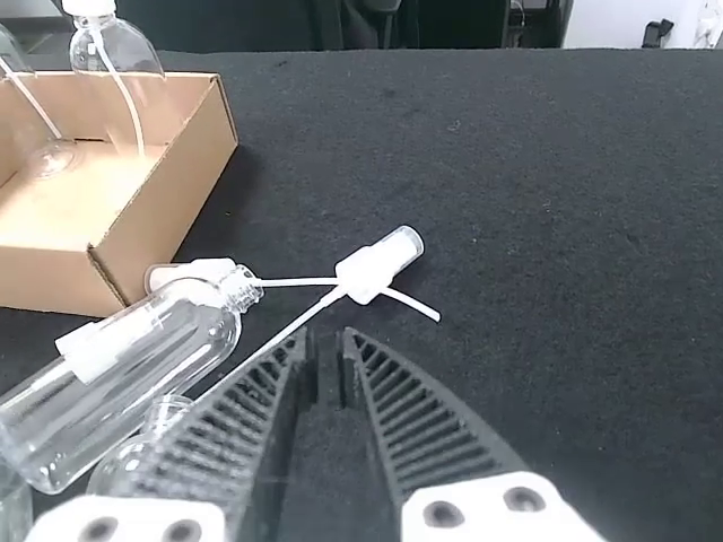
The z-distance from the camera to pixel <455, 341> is 23 centimeters.
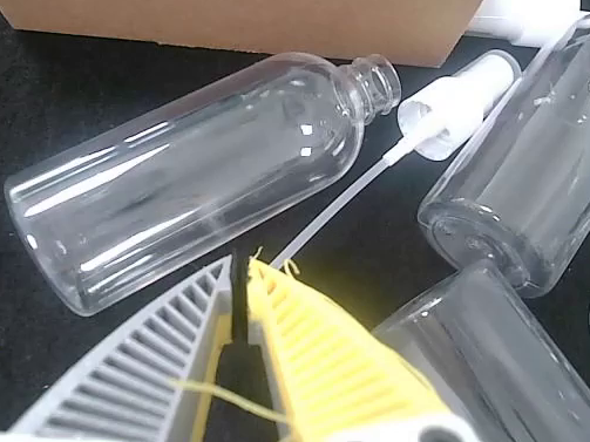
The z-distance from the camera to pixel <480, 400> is 13 centimeters.
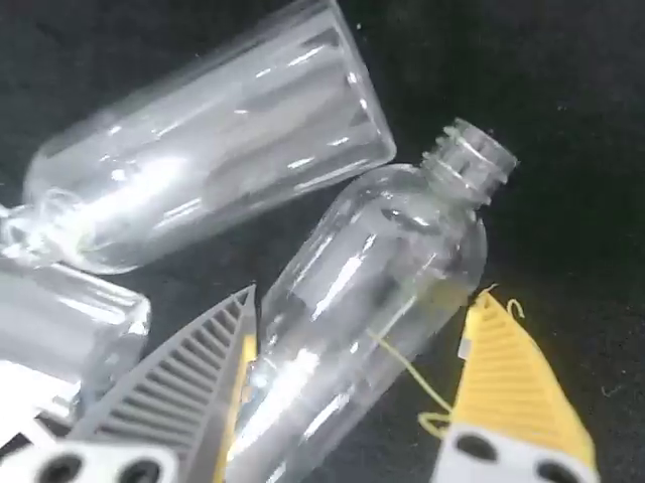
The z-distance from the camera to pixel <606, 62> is 13 centimeters.
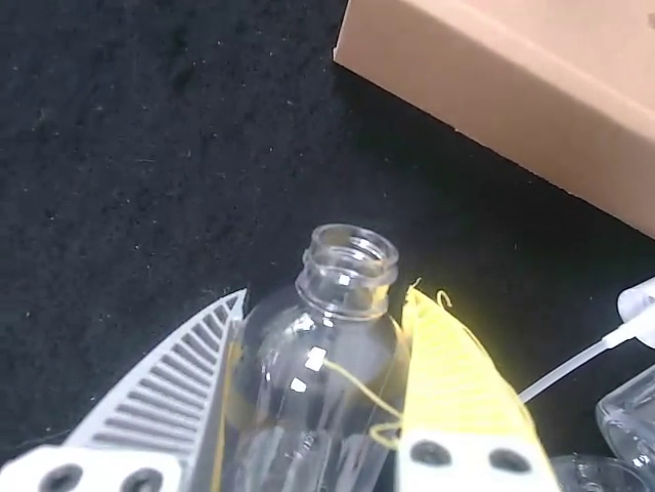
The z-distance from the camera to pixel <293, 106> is 17 centimeters.
